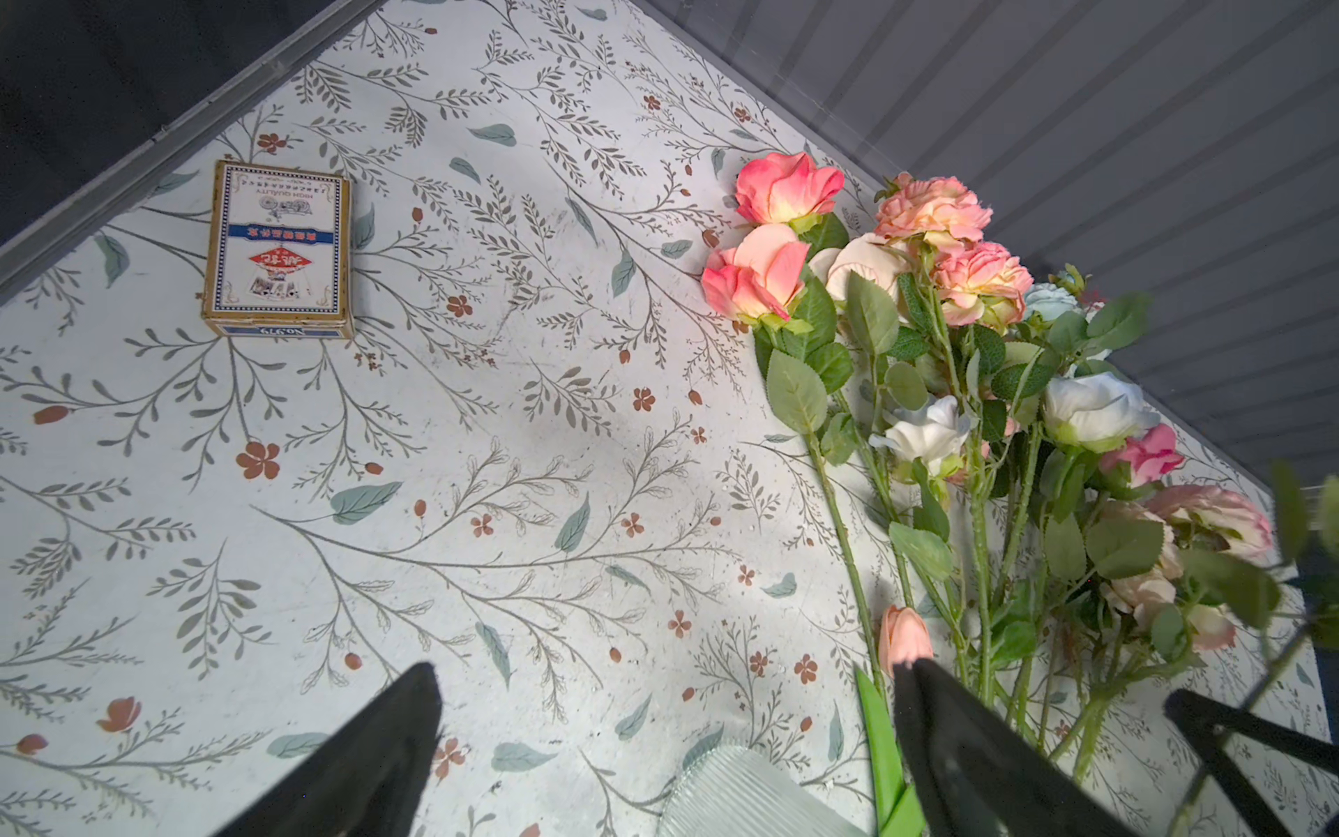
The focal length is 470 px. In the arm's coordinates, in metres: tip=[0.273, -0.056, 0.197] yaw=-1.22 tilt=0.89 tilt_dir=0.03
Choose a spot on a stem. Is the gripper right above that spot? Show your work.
Stem: pixel (811, 440)
Spot straight below the gripper: (542, 642)
Offset right in the image ≈ 0.180 m
Offset up in the image ≈ 0.124 m
Image right, in the arm's axes = (cos(yaw), sin(yaw)) = (cos(-1.22), sin(-1.22)) = (0.344, -0.939)
Image up, in the arm's axes = (-sin(yaw), cos(yaw)) = (0.939, 0.344)
Move = offset right × image right + offset up × image up = 0.180 × (0.344, -0.939) + 0.124 × (0.939, 0.344) = (0.178, -0.126) m
Goal = tip + move = (0.273, -0.056) + (0.178, -0.126) = (0.451, -0.182) m
Distance to move = √(0.178² + (-0.126)²) = 0.218 m
Lined up (within 0.02 m)? 0.218 ≥ 0.02, so no
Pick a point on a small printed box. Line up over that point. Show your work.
Small printed box: pixel (276, 274)
Spot straight below the gripper: (542, 642)
Offset right in the image ≈ -0.152 m
Offset up in the image ≈ 0.169 m
Image right, in the arm's axes = (cos(yaw), sin(yaw)) = (cos(-1.22), sin(-1.22)) = (0.344, -0.939)
Image up, in the arm's axes = (-sin(yaw), cos(yaw)) = (0.939, 0.344)
Move = offset right × image right + offset up × image up = -0.152 × (0.344, -0.939) + 0.169 × (0.939, 0.344) = (0.106, 0.201) m
Goal = tip + move = (0.273, -0.056) + (0.106, 0.201) = (0.379, 0.145) m
Distance to move = √(0.106² + 0.201²) = 0.227 m
Lined up already (within 0.02 m)? 0.227 ≥ 0.02, so no
